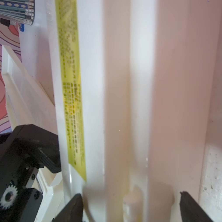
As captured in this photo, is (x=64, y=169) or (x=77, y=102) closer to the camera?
(x=77, y=102)

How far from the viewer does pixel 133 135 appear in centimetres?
7.4

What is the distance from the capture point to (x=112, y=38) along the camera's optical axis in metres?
0.063

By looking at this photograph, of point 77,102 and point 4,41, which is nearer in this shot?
point 77,102

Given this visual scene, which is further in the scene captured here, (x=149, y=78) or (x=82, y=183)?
(x=82, y=183)

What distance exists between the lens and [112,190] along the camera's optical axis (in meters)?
0.083

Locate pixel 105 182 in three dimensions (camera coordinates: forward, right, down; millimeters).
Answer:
(80, -2, 37)

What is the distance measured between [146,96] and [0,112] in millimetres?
716

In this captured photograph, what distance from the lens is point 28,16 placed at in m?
0.440

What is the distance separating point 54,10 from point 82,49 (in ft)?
0.117

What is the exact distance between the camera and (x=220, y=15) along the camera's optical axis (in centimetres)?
10.2

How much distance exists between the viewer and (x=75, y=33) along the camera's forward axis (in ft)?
0.252

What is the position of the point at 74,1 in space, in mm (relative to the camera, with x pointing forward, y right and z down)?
(74, -16, -47)

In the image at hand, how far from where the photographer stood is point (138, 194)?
8.3cm

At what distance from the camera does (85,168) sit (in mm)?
91

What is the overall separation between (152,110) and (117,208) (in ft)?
0.197

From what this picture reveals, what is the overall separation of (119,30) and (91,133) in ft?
0.157

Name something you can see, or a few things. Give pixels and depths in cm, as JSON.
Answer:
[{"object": "blurred pale plastic wrap roll", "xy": [141, 99], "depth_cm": 6.7}, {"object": "lid", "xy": [89, 99], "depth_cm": 7.6}]
